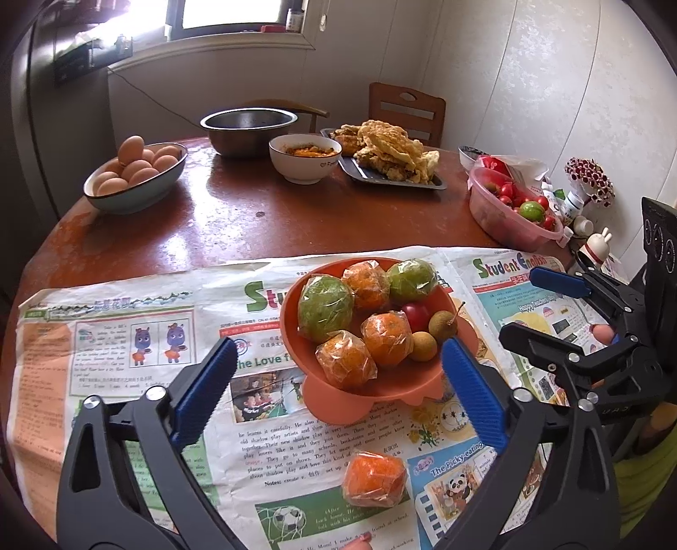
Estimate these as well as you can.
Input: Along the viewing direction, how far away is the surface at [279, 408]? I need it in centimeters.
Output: 16.7 centimeters
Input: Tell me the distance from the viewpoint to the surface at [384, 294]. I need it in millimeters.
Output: 217 millimeters
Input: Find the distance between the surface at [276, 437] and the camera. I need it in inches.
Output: 5.9 inches
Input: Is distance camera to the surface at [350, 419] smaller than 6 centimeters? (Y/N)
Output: N
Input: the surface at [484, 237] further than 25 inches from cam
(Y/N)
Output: N
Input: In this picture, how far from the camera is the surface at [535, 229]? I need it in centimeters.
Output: 30.5 centimeters
